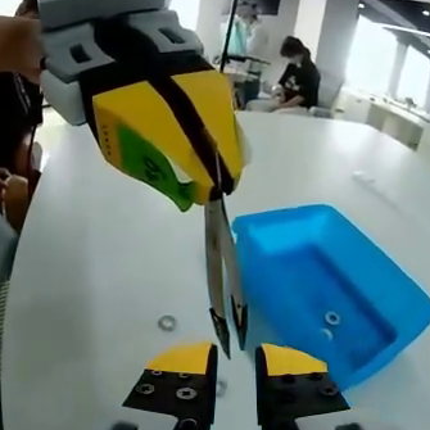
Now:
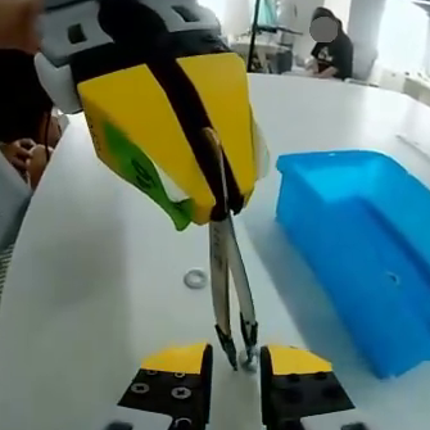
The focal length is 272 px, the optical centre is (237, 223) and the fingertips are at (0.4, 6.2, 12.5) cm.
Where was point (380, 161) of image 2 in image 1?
[327, 212]
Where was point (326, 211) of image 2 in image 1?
[275, 263]
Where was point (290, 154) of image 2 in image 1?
[245, 216]
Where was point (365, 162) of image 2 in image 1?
[312, 215]
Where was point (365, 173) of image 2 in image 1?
[312, 225]
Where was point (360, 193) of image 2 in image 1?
[309, 240]
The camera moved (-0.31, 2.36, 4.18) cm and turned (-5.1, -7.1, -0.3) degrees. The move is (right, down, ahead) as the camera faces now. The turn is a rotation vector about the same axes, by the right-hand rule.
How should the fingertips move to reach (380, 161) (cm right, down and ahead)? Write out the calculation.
Match in image 1: (327, 212)
Lens distortion: too large to triangulate
Depth ≈ 22.8 cm
Right of the camera ≈ 13.5 cm
Down from the camera ≈ -5.9 cm
Offset = (right, down, depth) − fingertips = (13.5, -5.9, 22.8) − (0.4, 6.2, 12.5) = (13.1, -12.1, 10.3) cm
Would closing now pinch that exact spot? no
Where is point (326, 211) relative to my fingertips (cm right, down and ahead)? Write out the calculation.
Match in image 1: (275, 263)
Lens distortion: too large to triangulate
Depth ≈ 15.5 cm
Right of the camera ≈ 5.3 cm
Down from the camera ≈ -0.7 cm
Offset = (right, down, depth) − fingertips = (5.3, -0.7, 15.5) − (0.4, 6.2, 12.5) = (4.9, -6.9, 3.0) cm
Would closing now pinch that exact spot? no
